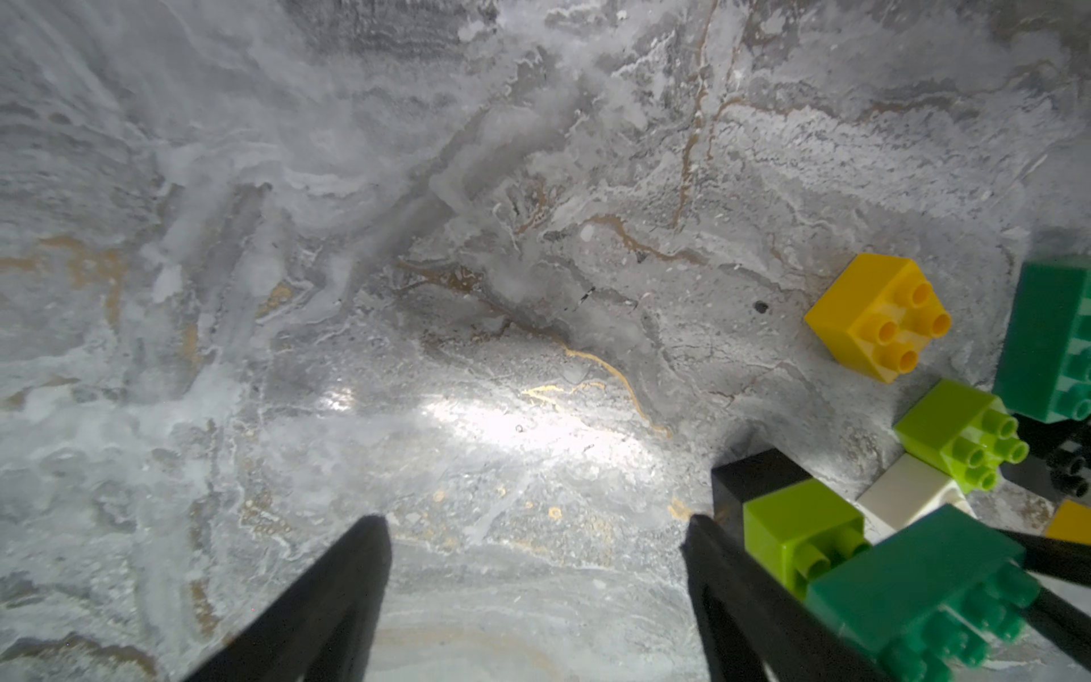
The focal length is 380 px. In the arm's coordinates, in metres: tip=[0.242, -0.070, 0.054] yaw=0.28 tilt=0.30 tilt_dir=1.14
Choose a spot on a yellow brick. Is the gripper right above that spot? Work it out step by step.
Yellow brick: pixel (877, 318)
Going straight down, the gripper lands at: (512, 441)
Error right in the image ≈ 0.125 m
Error up in the image ≈ 0.041 m
Image right, in the arm's axes = (cos(yaw), sin(yaw)) = (cos(0.28), sin(0.28)) = (0.961, 0.276)
Image up, in the arm's axes = (-sin(yaw), cos(yaw)) = (-0.276, 0.961)
Move = error right × image right + error up × image up = 0.125 × (0.961, 0.276) + 0.041 × (-0.276, 0.961) = (0.109, 0.074) m
Target = tip + move = (0.242, -0.070) + (0.109, 0.074) = (0.351, 0.004) m
Length of the move = √(0.109² + 0.074²) = 0.132 m
Lined up (within 0.02 m)? 0.132 ≥ 0.02, so no
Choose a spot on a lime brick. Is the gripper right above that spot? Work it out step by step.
Lime brick: pixel (801, 527)
Going straight down, the gripper lands at: (512, 441)
Error right in the image ≈ 0.089 m
Error up in the image ≈ -0.018 m
Image right, in the arm's axes = (cos(yaw), sin(yaw)) = (cos(0.28), sin(0.28)) = (0.961, 0.276)
Image up, in the arm's axes = (-sin(yaw), cos(yaw)) = (-0.276, 0.961)
Move = error right × image right + error up × image up = 0.089 × (0.961, 0.276) + (-0.018) × (-0.276, 0.961) = (0.090, 0.007) m
Target = tip + move = (0.242, -0.070) + (0.090, 0.007) = (0.332, -0.063) m
Length of the move = √(0.090² + 0.007²) = 0.090 m
Lined up (within 0.02 m)? 0.090 ≥ 0.02, so no
